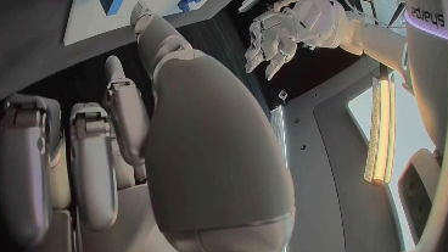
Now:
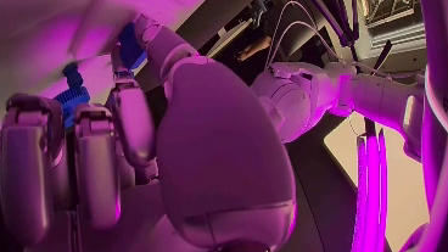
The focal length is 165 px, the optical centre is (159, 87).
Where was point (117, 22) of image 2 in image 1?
out of view
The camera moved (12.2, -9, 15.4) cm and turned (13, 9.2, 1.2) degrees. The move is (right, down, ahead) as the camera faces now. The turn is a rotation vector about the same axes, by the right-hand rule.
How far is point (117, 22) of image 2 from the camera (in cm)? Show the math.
In image 1: out of view, so can't triangulate
Depth by eye ≈ 12.0 cm
